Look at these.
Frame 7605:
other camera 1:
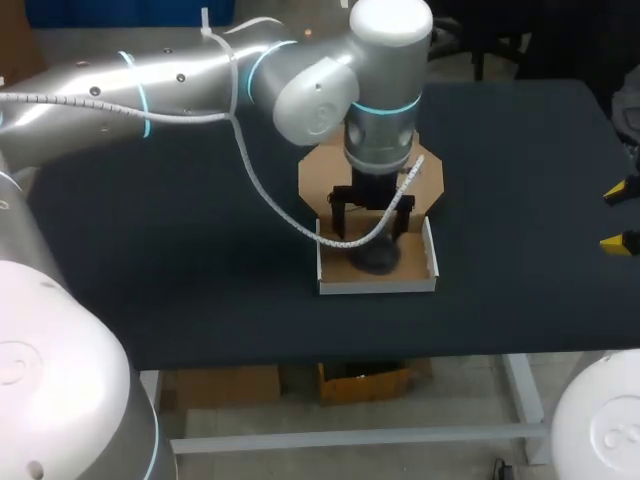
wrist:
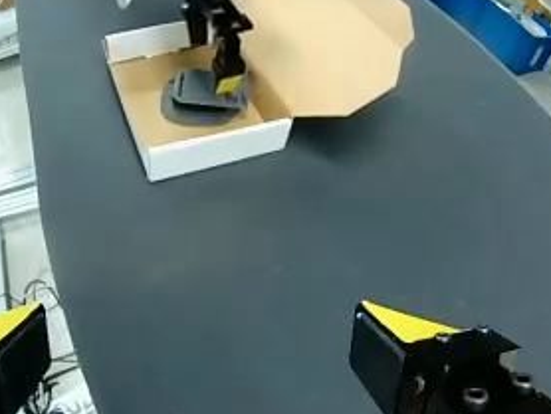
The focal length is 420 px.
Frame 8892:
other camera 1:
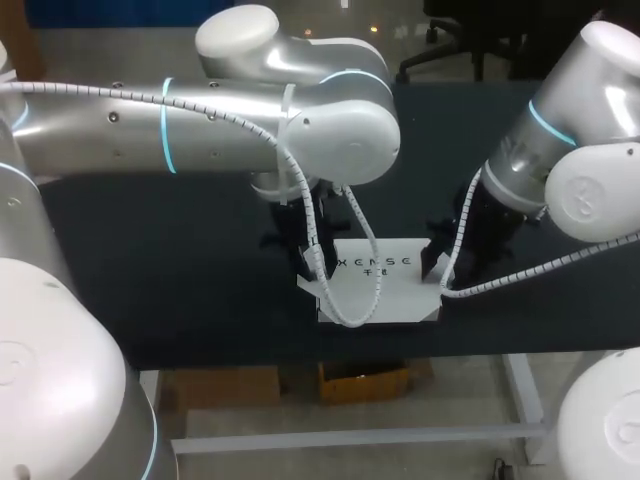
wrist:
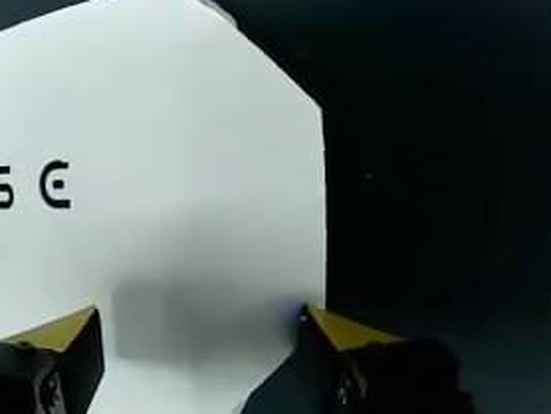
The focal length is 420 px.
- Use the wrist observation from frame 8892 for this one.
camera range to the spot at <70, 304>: 12.4 cm.
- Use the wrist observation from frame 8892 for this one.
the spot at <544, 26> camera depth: 11.8 cm.
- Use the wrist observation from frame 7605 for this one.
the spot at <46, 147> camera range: 37.4 cm.
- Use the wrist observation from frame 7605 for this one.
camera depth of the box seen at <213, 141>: 36.8 cm.
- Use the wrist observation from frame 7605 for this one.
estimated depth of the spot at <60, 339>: 94.2 cm.
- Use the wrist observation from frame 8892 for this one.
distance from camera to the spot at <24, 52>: 11.9 cm.
